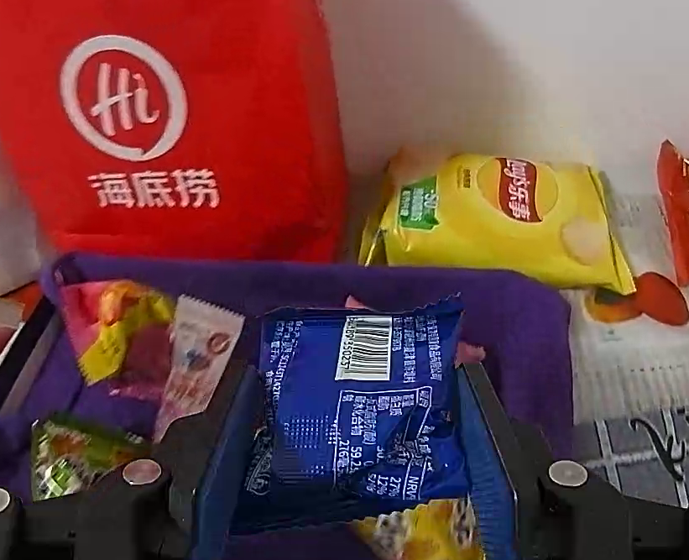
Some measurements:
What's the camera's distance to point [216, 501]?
0.078m

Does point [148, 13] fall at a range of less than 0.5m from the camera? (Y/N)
Y

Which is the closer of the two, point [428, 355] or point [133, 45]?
point [428, 355]

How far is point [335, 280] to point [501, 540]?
0.256m

